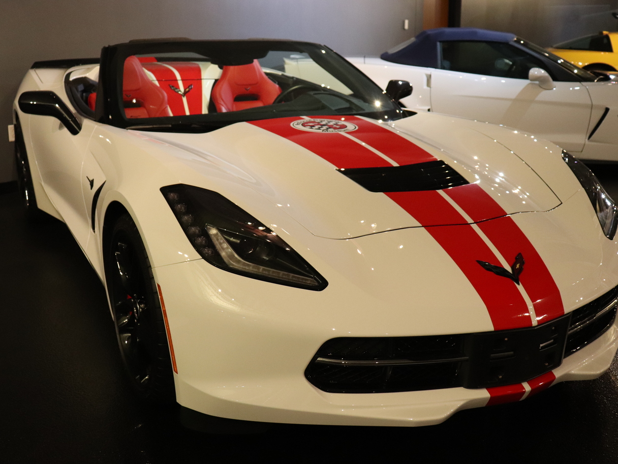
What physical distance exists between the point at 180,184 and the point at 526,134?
1.33m

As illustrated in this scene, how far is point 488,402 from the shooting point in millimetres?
1251

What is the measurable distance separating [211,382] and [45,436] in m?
0.61

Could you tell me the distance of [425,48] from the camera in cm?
448

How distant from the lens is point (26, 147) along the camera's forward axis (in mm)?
2936

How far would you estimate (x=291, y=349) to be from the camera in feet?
3.88

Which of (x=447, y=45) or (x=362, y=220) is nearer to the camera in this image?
(x=362, y=220)

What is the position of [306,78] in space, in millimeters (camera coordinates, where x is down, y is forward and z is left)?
(-770, 2895, 11)

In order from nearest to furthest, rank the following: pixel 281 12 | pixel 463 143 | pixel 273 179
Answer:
pixel 273 179 → pixel 463 143 → pixel 281 12

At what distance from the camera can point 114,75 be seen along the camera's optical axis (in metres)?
2.15

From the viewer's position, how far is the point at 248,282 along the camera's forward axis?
121 centimetres

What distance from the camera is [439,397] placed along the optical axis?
1228 millimetres

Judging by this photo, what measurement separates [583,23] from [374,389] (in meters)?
9.76

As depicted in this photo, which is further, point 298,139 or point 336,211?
point 298,139

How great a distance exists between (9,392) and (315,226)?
110 cm

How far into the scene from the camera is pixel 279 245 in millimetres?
1283

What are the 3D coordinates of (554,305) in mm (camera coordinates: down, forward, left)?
(161, 1265, -540)

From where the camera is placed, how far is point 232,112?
2.16 meters

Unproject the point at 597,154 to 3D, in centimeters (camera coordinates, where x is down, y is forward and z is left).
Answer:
(-55, 408, -205)

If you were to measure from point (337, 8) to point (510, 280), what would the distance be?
535 cm

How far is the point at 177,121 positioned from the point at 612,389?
5.39ft

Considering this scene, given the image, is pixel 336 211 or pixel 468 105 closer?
pixel 336 211

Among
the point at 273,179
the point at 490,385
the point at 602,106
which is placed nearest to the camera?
the point at 490,385
